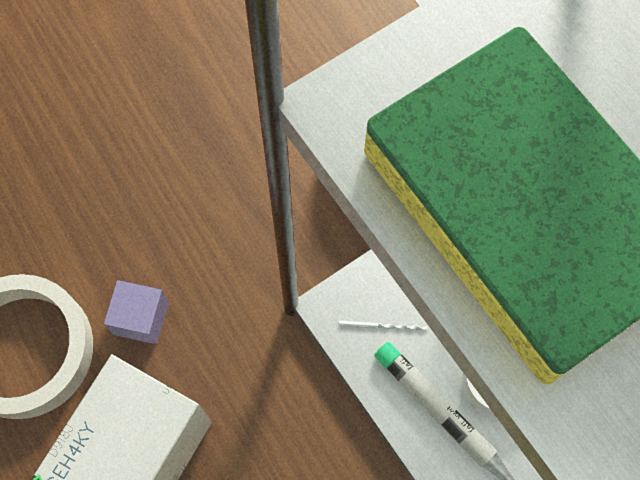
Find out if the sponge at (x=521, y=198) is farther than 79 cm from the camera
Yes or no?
No.
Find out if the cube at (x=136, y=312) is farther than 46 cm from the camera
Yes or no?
Yes.
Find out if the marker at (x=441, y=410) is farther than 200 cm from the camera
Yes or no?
No.
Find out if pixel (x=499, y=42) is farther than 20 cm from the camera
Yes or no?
Yes.
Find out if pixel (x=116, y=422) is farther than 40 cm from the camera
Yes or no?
Yes.
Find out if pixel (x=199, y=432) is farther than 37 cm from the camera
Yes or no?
Yes.
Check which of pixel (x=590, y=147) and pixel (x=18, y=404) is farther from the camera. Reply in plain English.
Pixel (x=18, y=404) sits farther back.
